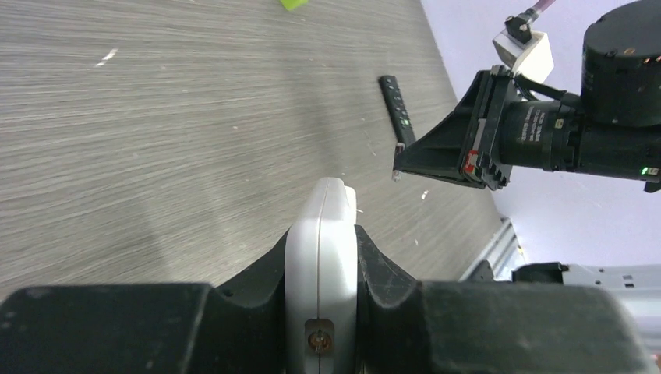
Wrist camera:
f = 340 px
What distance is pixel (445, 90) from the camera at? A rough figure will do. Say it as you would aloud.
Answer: Seventy-one centimetres.
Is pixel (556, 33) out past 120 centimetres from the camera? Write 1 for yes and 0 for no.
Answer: 0
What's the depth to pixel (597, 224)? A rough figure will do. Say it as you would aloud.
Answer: Sixty-six centimetres.
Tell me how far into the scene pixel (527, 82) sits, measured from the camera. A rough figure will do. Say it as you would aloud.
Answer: Twenty-nine centimetres.
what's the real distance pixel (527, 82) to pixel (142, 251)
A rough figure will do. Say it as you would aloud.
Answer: Thirty-four centimetres.
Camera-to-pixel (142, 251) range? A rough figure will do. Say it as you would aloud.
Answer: Twenty-four centimetres.
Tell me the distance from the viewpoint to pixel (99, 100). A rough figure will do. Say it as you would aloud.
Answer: Twenty-five centimetres.
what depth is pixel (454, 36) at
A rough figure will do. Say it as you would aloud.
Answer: Seventy-three centimetres.
